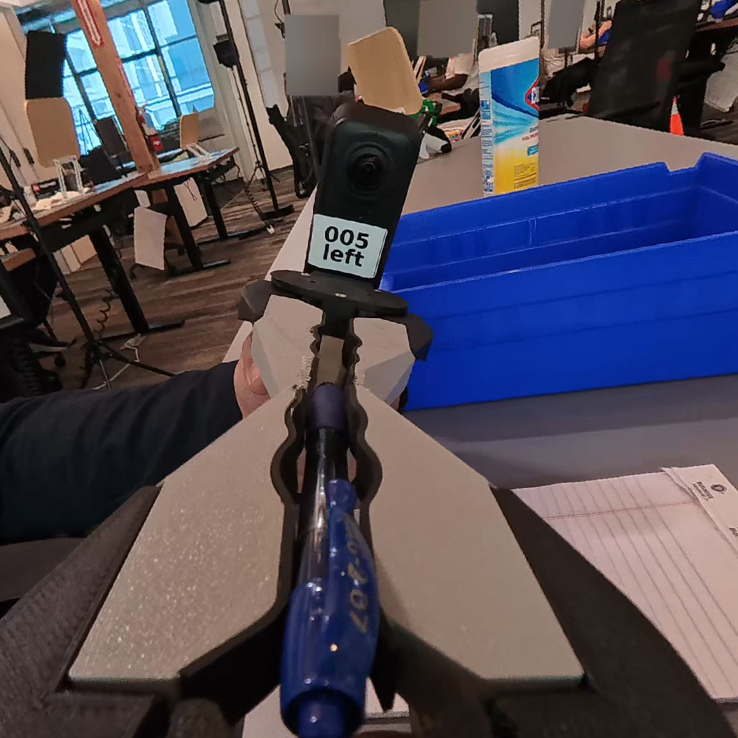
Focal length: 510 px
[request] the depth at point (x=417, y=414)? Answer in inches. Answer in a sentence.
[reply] From the viewpoint of this photo, point (x=417, y=414) is 15.8 in away.
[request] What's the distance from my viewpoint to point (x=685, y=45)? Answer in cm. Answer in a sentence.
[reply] Along the camera's viewing axis, point (x=685, y=45) is 205.4 cm out.
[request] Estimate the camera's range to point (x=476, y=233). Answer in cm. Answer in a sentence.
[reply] From the lens, point (x=476, y=233) is about 52.8 cm away.
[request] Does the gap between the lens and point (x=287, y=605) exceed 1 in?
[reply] yes
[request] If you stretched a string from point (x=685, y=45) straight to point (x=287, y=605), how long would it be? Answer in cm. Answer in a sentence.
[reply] Going straight from point (x=685, y=45) to point (x=287, y=605) covers 253.0 cm.
